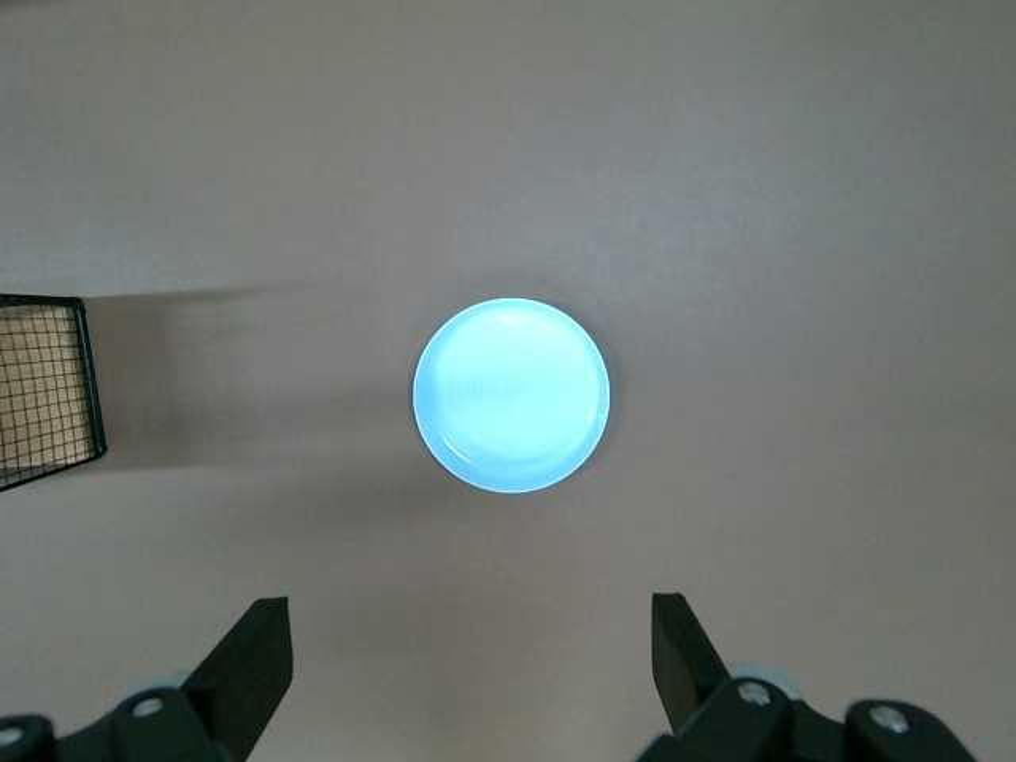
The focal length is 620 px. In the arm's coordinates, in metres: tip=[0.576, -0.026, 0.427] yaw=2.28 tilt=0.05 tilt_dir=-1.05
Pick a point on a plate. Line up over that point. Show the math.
Plate: at (510, 384)
Where the gripper would land: (517, 397)
Gap right in the picture ≈ -0.007 m
Gap up in the picture ≈ 0.012 m
Picture right, in the arm's axes = (cos(yaw), sin(yaw)) = (cos(2.28), sin(2.28)) = (-0.651, 0.759)
Picture up, in the arm's axes = (-sin(yaw), cos(yaw)) = (-0.759, -0.651)
Move = gap right * picture right + gap up * picture up = -0.007 * (-0.651, 0.759) + 0.012 * (-0.759, -0.651) = (-0.005, -0.013) m
Goal = tip + move = (0.576, -0.026) + (-0.005, -0.013) = (0.571, -0.039) m
Distance to move = sqrt((-0.005)^2 + (-0.013)^2) = 0.014 m
Lined up before the move (within 0.02 m)? 0.014 < 0.02, so yes
